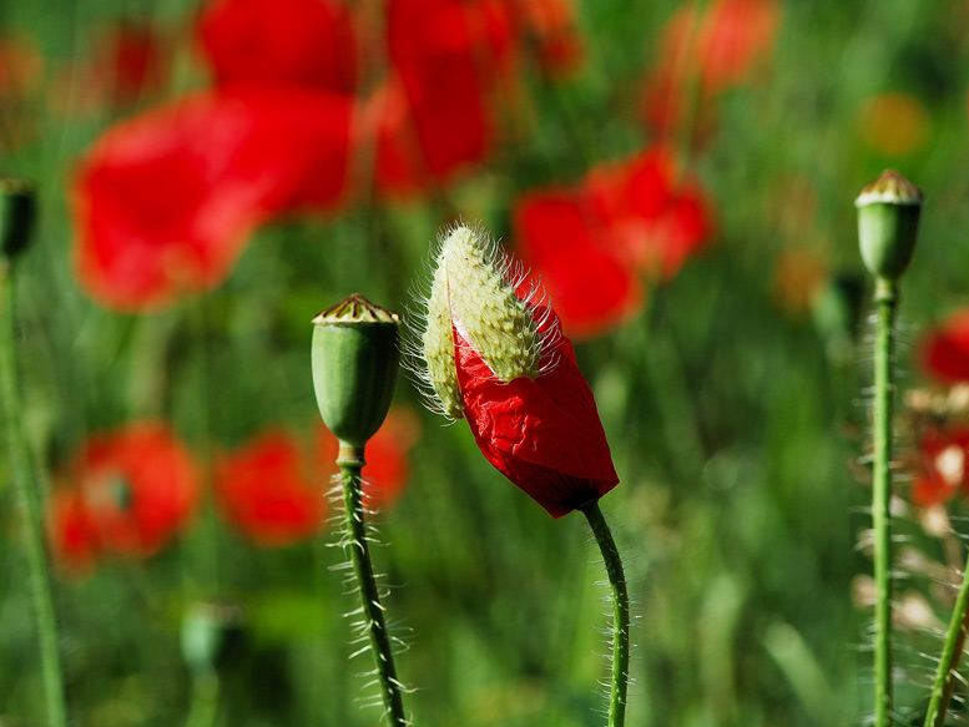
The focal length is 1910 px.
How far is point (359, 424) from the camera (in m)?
0.20
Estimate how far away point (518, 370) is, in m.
0.20
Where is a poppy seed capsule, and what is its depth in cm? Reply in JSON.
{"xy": [354, 369], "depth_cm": 19.9}
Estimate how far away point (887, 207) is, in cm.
21.9
